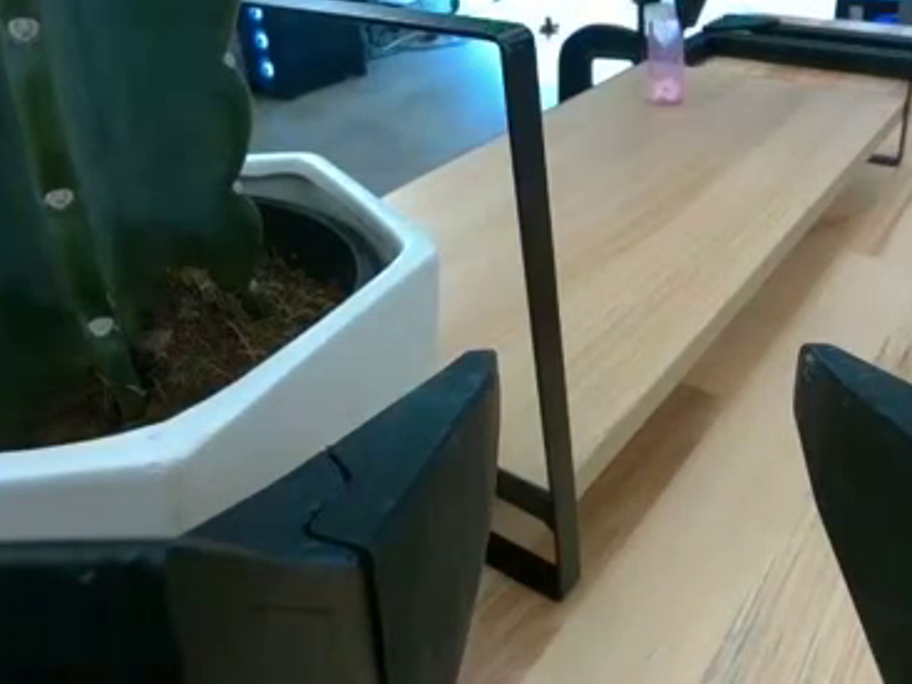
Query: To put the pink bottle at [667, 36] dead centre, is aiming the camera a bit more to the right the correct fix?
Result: Yes.
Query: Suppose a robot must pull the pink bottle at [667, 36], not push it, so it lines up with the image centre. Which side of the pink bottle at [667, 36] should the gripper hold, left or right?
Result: Left.
